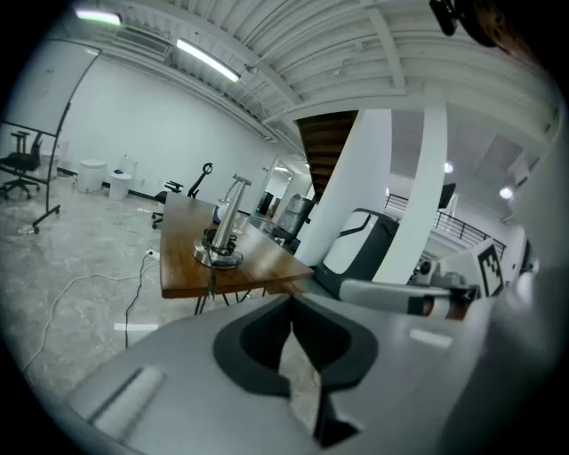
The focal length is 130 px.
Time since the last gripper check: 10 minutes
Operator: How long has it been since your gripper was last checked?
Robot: It has been 10 minutes since the last gripper check.
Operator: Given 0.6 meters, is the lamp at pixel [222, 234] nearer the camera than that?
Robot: yes
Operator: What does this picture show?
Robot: It shows a wide-angle view from my gripper of a bright indoor workspace with a wooden table, office chairs and a whiteboard on a stand.
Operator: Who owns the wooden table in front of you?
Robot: I can't tell from the photo who owns the table.
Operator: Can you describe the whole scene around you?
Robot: I'm in a large white room with a grey, marbled floor and long lights on the ceiling. A brown wooden table with a silvery upright device on it stands ahead, with a wheeled whiteboard and a dark office chair off to the left. My dark gripper fingers are at the bottom of the view, and white pillars and a railing are to the right.
